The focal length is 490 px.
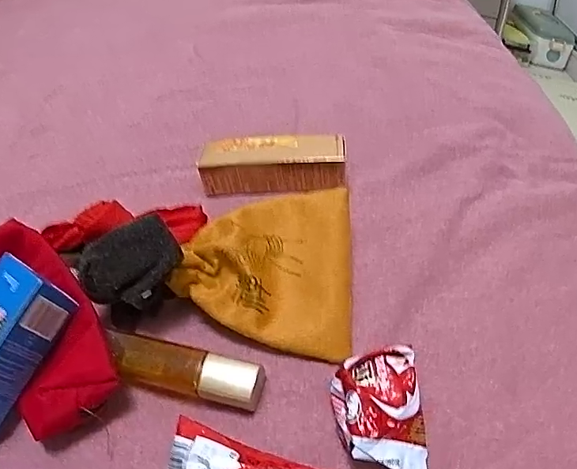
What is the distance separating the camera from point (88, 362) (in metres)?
0.266

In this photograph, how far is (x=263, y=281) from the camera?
0.322 m

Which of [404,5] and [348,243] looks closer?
[348,243]

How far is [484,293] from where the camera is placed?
353 mm

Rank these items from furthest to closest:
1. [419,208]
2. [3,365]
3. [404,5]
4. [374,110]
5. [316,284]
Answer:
1. [404,5]
2. [374,110]
3. [419,208]
4. [316,284]
5. [3,365]

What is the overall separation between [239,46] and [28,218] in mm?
353

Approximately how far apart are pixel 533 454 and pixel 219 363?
21.9 centimetres

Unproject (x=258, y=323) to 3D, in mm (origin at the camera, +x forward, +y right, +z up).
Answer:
(310, -19, -57)

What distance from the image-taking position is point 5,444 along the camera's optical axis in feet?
0.873

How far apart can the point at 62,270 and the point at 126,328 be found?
6.4 centimetres

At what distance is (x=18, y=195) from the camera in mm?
431

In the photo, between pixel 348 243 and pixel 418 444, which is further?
pixel 348 243

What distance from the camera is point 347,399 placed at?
0.871ft

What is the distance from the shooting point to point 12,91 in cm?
58.0

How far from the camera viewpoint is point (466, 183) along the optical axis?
430 mm

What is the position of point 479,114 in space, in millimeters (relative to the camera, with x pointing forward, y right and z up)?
(512, 217, 144)

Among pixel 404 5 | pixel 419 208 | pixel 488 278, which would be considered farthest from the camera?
pixel 404 5

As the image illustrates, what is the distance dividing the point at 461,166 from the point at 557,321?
0.568ft

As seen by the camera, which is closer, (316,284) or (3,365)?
(3,365)

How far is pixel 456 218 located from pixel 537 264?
0.266ft

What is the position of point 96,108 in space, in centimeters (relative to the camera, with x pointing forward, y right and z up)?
(52.4, -21.5, 15.6)

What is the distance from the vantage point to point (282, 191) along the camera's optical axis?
0.413 metres

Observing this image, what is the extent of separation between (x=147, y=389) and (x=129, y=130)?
0.298 meters
